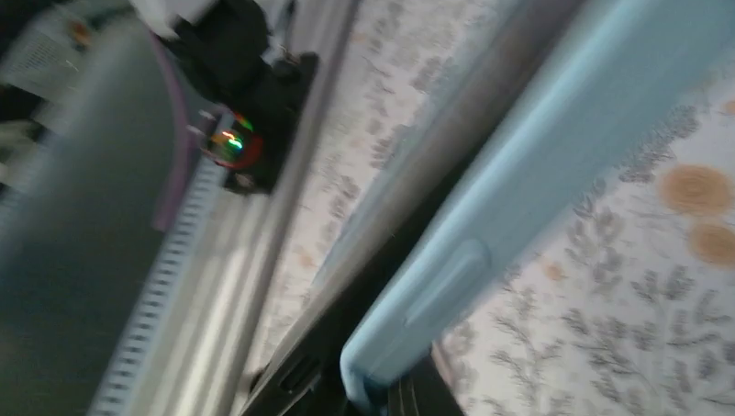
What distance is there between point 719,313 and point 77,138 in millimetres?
796

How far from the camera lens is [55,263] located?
0.484m

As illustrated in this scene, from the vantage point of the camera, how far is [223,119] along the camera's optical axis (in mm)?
440

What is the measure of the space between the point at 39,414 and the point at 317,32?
521 mm

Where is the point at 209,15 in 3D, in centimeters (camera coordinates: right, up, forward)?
(-13.0, 15.9, 32.9)

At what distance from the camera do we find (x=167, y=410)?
0.333 m

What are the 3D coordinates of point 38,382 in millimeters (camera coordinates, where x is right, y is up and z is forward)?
(-334, -177, 399)

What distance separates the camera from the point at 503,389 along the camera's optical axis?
25.0 centimetres

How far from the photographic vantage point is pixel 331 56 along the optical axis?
493mm

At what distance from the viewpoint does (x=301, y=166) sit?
16.46 inches

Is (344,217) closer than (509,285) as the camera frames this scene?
No

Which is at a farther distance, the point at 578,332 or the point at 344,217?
the point at 344,217

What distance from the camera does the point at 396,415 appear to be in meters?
0.064

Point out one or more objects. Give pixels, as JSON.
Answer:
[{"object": "light-blue phone case", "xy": [534, 157]}]

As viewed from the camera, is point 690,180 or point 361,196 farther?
point 361,196

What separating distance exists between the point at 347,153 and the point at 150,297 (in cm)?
24.9

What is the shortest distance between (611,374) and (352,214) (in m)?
0.228

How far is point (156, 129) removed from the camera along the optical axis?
554 mm
